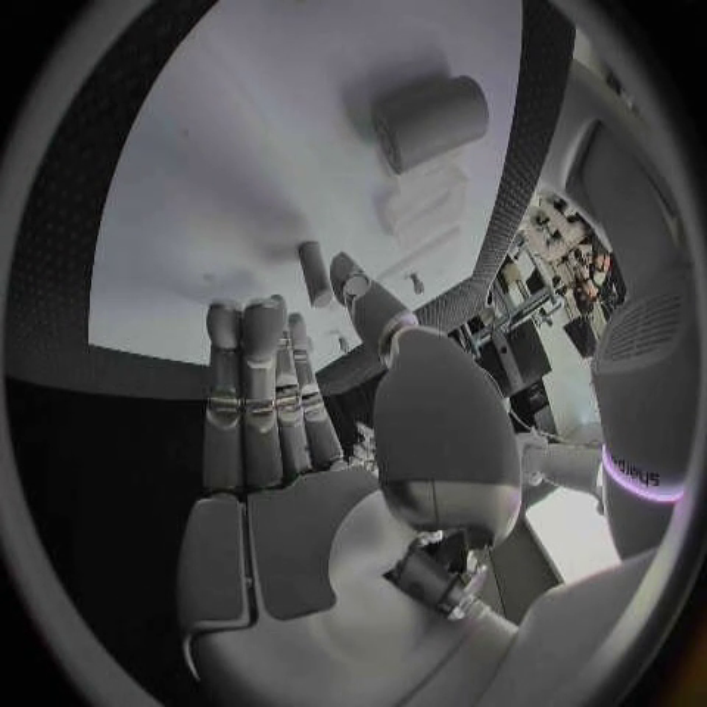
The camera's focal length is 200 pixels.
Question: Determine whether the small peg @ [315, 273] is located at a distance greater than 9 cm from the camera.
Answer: yes

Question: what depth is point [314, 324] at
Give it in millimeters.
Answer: 256 mm

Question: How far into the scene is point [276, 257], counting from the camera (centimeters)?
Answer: 13.4 cm

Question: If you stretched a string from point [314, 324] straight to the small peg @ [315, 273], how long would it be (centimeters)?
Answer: 13.4 cm

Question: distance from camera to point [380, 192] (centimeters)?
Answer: 12.7 cm

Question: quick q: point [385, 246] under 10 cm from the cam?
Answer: no

